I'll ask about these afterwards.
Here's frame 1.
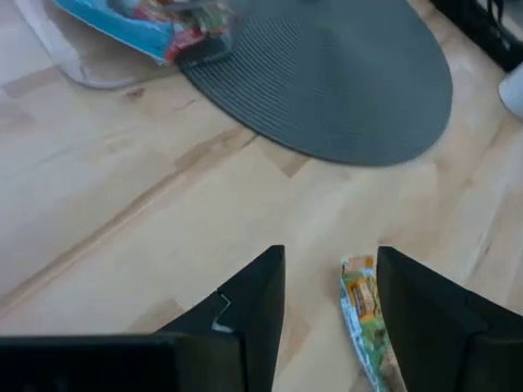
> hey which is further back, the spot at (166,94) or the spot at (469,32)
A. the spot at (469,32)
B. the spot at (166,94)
A.
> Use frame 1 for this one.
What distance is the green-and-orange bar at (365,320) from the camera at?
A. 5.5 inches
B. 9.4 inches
B.
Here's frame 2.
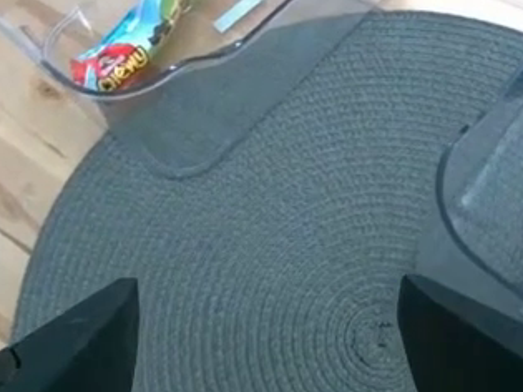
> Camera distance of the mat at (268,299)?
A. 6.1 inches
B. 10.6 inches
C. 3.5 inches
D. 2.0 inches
B.
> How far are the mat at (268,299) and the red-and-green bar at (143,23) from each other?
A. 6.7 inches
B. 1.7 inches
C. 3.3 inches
A.
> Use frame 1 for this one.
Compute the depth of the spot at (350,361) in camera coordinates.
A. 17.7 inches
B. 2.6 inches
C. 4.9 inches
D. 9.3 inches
D.
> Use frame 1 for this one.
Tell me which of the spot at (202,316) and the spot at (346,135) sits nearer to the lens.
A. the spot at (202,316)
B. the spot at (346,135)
A.
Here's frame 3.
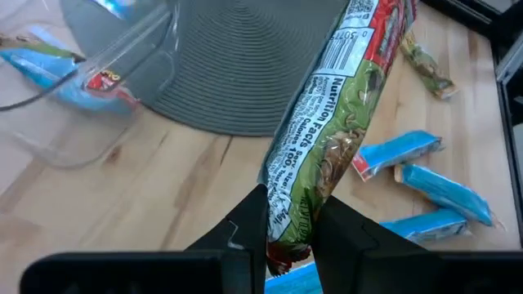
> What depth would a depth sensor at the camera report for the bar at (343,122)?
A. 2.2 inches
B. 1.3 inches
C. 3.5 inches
C.
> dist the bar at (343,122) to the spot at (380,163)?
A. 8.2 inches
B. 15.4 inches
A.
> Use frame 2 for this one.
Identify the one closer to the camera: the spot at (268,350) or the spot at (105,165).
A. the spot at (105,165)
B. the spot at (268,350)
B.
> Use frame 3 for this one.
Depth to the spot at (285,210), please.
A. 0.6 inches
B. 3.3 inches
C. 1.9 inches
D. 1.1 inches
B.
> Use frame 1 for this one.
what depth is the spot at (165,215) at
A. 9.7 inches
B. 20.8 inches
A.
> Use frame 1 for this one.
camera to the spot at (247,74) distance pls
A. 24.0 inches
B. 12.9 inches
B.
